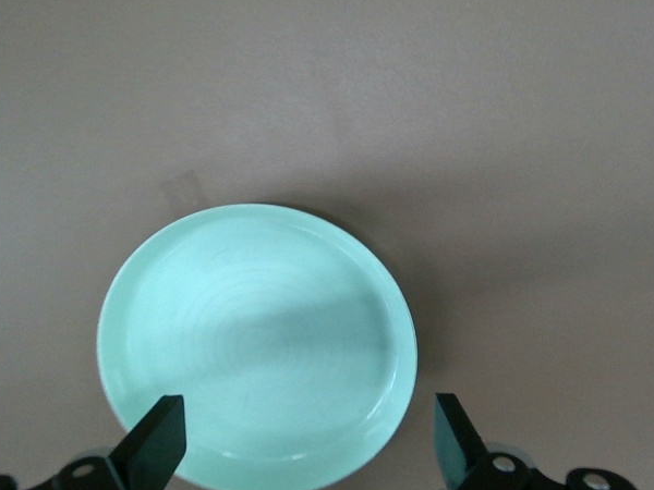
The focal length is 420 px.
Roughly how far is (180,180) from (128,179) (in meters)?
0.030

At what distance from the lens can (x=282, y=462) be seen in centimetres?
27.5

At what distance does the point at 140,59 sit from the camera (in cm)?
23.0

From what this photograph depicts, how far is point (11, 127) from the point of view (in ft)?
0.784

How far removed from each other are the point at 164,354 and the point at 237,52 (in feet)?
0.595

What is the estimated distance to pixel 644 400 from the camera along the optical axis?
26.8 cm

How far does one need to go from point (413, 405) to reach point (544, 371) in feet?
0.282

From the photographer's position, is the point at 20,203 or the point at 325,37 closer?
the point at 325,37

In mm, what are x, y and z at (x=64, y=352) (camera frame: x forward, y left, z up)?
(268, 166, -68)

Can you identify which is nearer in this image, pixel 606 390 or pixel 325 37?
pixel 325 37

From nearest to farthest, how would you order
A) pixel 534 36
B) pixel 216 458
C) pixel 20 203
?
pixel 534 36, pixel 20 203, pixel 216 458

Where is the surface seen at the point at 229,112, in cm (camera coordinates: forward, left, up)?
(23.5, 5.4, 7.4)

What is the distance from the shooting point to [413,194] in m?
0.243

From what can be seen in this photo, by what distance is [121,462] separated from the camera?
11.5cm

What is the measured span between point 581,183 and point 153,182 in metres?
0.247

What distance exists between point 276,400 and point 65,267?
152 millimetres

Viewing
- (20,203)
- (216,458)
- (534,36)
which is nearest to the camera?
(534,36)

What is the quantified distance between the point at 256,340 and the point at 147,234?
9.0 cm

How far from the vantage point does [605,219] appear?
243 mm

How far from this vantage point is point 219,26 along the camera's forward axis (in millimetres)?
226

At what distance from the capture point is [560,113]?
0.232 metres

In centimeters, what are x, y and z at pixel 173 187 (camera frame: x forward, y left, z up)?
(24.5, 8.8, 3.3)

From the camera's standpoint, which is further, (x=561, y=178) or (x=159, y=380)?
(x=159, y=380)
